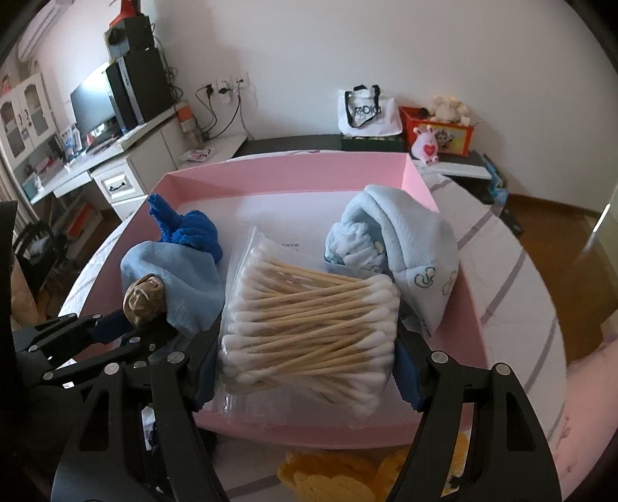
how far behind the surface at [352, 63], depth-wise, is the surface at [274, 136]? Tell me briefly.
31.8 cm behind.
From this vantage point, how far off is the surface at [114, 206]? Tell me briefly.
Its depth is about 86.4 cm.
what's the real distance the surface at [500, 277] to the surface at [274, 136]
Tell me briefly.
Straight line: 120.9 cm.
